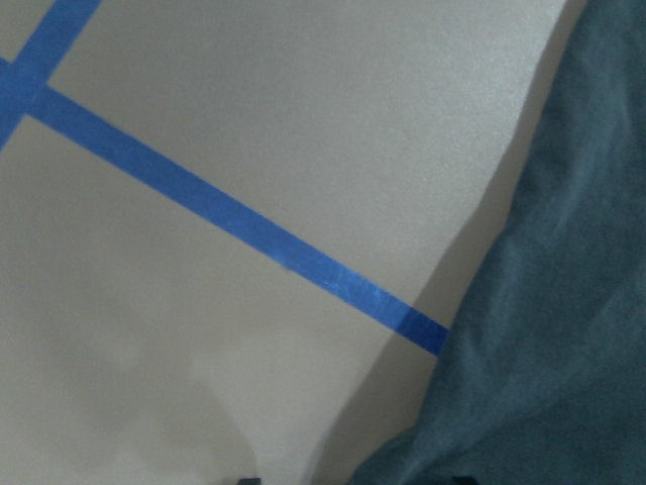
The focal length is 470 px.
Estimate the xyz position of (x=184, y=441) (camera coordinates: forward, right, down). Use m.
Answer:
(0.145, -0.043, 0.061)

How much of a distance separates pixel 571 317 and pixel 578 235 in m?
0.030

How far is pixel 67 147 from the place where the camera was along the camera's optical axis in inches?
5.33

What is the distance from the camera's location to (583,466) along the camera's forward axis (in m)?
0.166

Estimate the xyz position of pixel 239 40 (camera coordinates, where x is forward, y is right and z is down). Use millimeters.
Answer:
(145, -26, -63)

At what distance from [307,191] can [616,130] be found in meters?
0.118

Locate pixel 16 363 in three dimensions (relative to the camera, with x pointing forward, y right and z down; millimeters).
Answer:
(134, -88, 34)

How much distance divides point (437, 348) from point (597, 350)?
0.058m

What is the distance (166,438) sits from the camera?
0.473 ft

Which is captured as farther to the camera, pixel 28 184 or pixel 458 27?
pixel 458 27

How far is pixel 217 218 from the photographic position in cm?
14.5

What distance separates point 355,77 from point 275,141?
1.36 inches

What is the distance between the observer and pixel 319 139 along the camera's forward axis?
15.2cm

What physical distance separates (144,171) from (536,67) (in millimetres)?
139

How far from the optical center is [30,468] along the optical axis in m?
0.136

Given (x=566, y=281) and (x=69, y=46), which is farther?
(x=566, y=281)

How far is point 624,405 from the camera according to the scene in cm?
17.1

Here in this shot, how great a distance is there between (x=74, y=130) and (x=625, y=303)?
0.193m

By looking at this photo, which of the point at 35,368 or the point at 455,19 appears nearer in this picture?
the point at 35,368

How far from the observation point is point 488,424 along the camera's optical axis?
159 millimetres

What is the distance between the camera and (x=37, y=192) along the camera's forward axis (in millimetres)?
134
